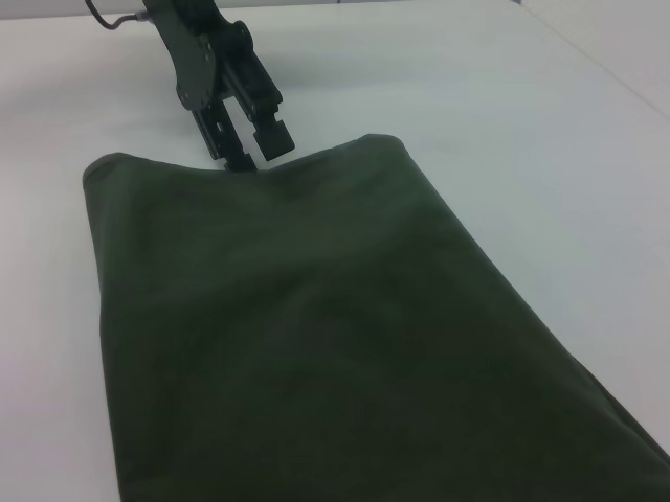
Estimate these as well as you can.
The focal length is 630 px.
**Question:** I need to know which of the surface at (479, 107) and the surface at (507, 418) is farther from the camera.
[a] the surface at (479, 107) [b] the surface at (507, 418)
**Answer:** a

**Question:** I want the one farther from the camera, the surface at (278, 234) or the surface at (612, 341).
[a] the surface at (612, 341) [b] the surface at (278, 234)
**Answer:** b

**Question:** What's farther from the viewpoint: the surface at (47, 56) or the surface at (222, 414)?
[a] the surface at (47, 56) [b] the surface at (222, 414)
**Answer:** a

**Question:** What distance is the surface at (197, 291) from the camera at?
[a] 346 millimeters [b] 200 millimeters [c] 600 millimeters
**Answer:** a

**Question:** What is the distance between the surface at (479, 107) and the surface at (197, 291), measured point to point?
[a] 478 millimeters [b] 718 millimeters [c] 1079 millimeters [d] 318 millimeters
**Answer:** d

**Question:** Please compute the straight-line distance between the surface at (278, 234) and the surface at (507, 418).
[a] 94 millimeters [b] 589 millimeters [c] 319 millimeters [d] 173 millimeters
**Answer:** d

**Question:** Give me the direct distance from the surface at (47, 56) to the surface at (222, 414).
[a] 460 millimeters [b] 692 millimeters
**Answer:** a

